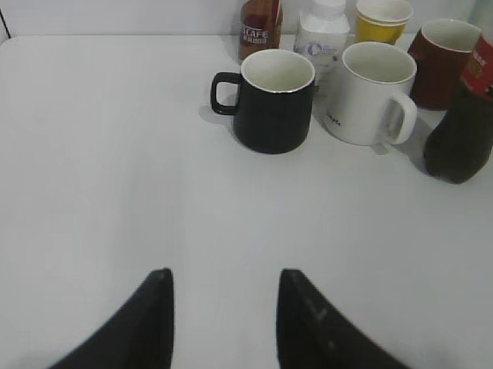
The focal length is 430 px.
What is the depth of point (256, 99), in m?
0.450
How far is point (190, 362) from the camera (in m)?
0.336
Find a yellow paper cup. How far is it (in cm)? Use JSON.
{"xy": [382, 18], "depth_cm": 58.8}
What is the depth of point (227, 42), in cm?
66.5
